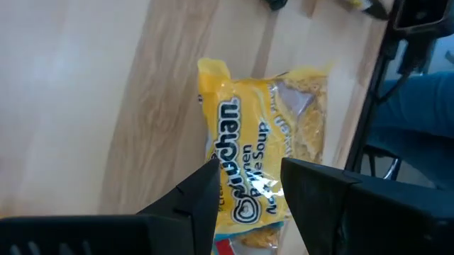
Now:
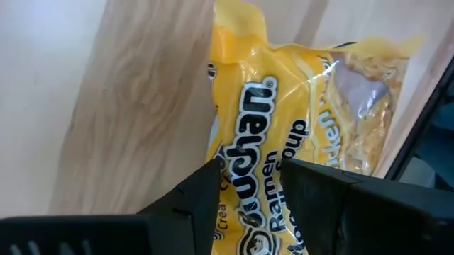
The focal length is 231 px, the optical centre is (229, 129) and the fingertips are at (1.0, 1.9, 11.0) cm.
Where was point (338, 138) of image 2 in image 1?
[288, 132]
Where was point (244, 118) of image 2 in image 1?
[222, 123]
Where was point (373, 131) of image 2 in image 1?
[307, 124]
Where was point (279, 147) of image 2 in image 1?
[252, 142]
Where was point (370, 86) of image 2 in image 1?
[304, 97]
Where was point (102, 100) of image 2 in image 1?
[131, 125]
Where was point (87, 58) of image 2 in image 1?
[121, 100]
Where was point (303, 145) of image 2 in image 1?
[268, 139]
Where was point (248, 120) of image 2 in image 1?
[225, 124]
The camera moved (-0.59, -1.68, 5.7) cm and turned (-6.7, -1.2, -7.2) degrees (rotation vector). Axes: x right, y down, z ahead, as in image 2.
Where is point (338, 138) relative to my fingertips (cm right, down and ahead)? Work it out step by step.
In image 1: (288, 132)
Lens distortion: small
Without the rotation = (288, 132) rotated by (6.7, 1.2, 7.2) degrees = (294, 113)
Parallax in x = 294 - 338 = -44 px
Pixels from centre = 294 - 229 = 65 px
Depth = (focal length * move right - pixels from centre * move ahead) / parallax = (231 * (-0.59) - 65 * 5.7) / (-44) = (-136.29 - 370.5) / (-44) = -506.79 / (-44) = 11.5 cm
Right of the camera = (x - centre x) * depth / focal length = (338 - 229) * 11.5 / 231 = 5.4 cm
Down from the camera = (y - centre y) * depth / focal length = (138 - 129) * 11.5 / 231 = 0.4 cm
Offset = (right, down, depth) - fingertips = (5.4, 0.4, 11.5) - (1.0, 1.9, 11.0) = (4.4, -1.5, 0.5) cm
If I closed now, would that point be between the fingertips? maybe
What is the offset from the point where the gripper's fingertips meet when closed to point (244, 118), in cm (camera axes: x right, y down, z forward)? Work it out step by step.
In image 1: (222, 123)
Lens distortion: small
Without the rotation = (222, 123) rotated by (6.7, 1.2, 7.2) degrees = (229, 95)
Parallax in y = 95 - 118 = -23 px
Pixels from centre = 95 - 129 = -34 px
Depth = (focal length * move down - pixels from centre * move ahead) / parallax = (231 * (-1.68) - (-34) * 5.7) / (-23) = (-388.08 - (-193.8)) / (-23) = -194.28 / (-23) = 8.4 cm
Right of the camera = (x - centre x) * depth / focal length = (244 - 229) * 8.4 / 231 = 0.5 cm
Down from the camera = (y - centre y) * depth / focal length = (118 - 129) * 8.4 / 231 = -0.4 cm
Offset = (right, down, depth) - fingertips = (0.5, -0.4, 8.4) - (1.0, 1.9, 11.0) = (-0.5, -2.3, -2.6) cm
If I closed now, would that point be between the fingertips? no
